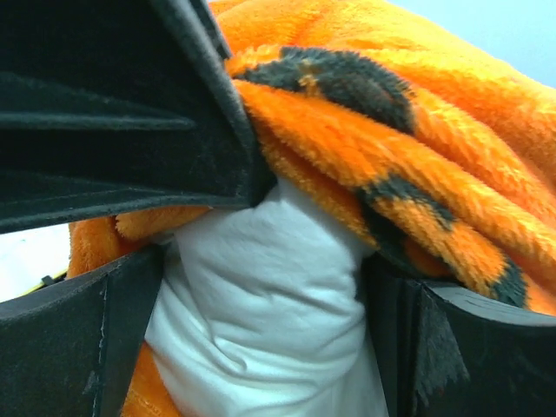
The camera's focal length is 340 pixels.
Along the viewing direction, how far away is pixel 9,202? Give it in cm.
Approximately 6.2 centimetres.

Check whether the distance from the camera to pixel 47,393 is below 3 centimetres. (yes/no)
No.

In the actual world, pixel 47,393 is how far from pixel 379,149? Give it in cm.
Approximately 8.5 centimetres.

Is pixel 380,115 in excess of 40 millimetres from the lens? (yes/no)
Yes.

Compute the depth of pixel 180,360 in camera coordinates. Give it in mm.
Approximately 107 millimetres.

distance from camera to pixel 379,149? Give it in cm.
Approximately 7.7 centimetres.

